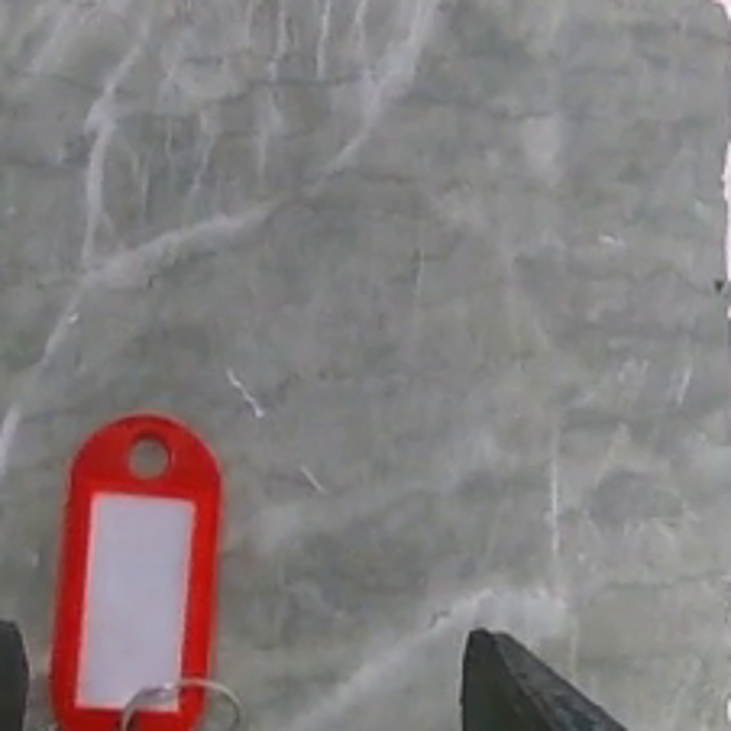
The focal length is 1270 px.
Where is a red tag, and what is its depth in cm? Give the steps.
Location: (134, 645)
Edge pixels: (60, 583), (215, 593)
Apparent size = √((215 − 60)² + (593 − 583)²) = 155 px
Actual size ≈ 2.2 cm
Distance = focal length × actual size ÷ apparent size = 1270 × 2.2 ÷ 155 = 18.0 cm
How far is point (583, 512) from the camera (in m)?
0.203
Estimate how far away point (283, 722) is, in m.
0.188
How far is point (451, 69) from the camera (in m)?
0.198
